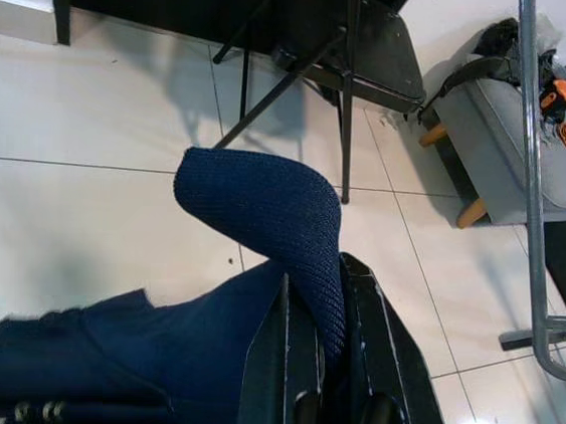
Query: Give the range difference of point (71, 30) relative to point (322, 229).
Result: 91.7 cm
Query: How far back from the lens is point (119, 142)?
Result: 92.3 cm
Query: What's the distance between point (394, 175) and point (487, 112)?
Result: 31.7 cm
Query: How far away from the viewer does point (394, 175) sit?
Result: 128.2 cm
Query: Tell me the distance from the camera to point (487, 112).
Result: 112.8 cm
Query: Which is the closer of the two, point (55, 59) or point (230, 38)?
Result: point (55, 59)
